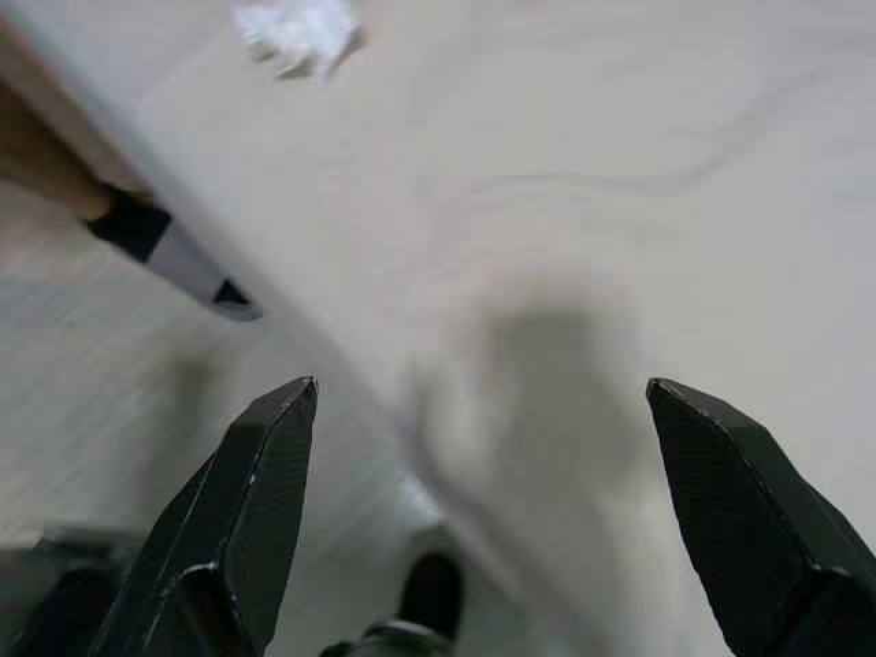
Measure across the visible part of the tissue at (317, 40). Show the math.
Actual span ≈ 6.5 cm
Opposite edges: (242, 40), (359, 40)
Span in pixels = 359 − 242 = 117 px
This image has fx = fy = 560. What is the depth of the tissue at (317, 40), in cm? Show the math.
Distance from the camera = focal length × actual span ÷ span in pixels = 560 × 6.5 ÷ 117 = 31.1 cm
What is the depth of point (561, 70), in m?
0.272
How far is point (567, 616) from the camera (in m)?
0.201
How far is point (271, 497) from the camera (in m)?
0.081
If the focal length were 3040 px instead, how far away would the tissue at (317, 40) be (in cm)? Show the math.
Distance from the camera = focal length × actual span ÷ span in pixels = 3040 × 6.5 ÷ 117 = 168.9 cm
